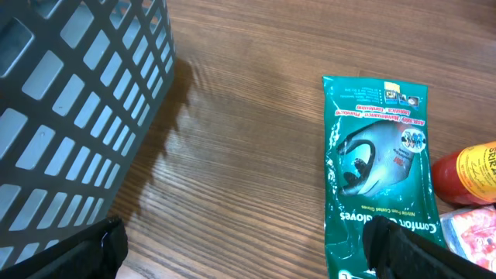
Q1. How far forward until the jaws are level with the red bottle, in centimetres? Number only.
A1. 15.1

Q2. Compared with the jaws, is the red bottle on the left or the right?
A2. right

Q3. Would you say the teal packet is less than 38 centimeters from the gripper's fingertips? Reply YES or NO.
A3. YES

